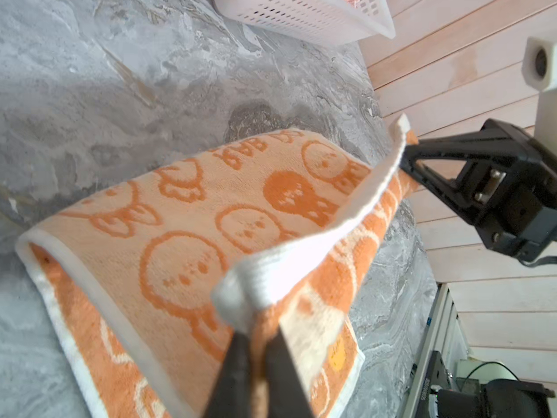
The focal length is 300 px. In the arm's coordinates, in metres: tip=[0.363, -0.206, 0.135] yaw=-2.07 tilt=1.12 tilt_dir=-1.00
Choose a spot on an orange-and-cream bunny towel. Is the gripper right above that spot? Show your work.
Orange-and-cream bunny towel: pixel (213, 228)
Spot straight below the gripper: (197, 337)
Offset right in the picture: about 0.025 m
Offset up in the picture: about 0.050 m
Picture right, in the arm's axes = (cos(yaw), sin(yaw)) = (cos(-2.07), sin(-2.07)) = (-0.479, -0.878)
Picture up, in the arm's axes = (-sin(yaw), cos(yaw)) = (0.878, -0.479)
Move = offset right * picture right + offset up * picture up = 0.025 * (-0.479, -0.878) + 0.050 * (0.878, -0.479) = (0.032, -0.046) m
New position = tip + move = (0.363, -0.206) + (0.032, -0.046) = (0.395, -0.252) m
Distance to move = sqrt(0.032^2 + (-0.046)^2) = 0.056 m
Lined up (within 0.02 m)? 0.056 >= 0.02, so no
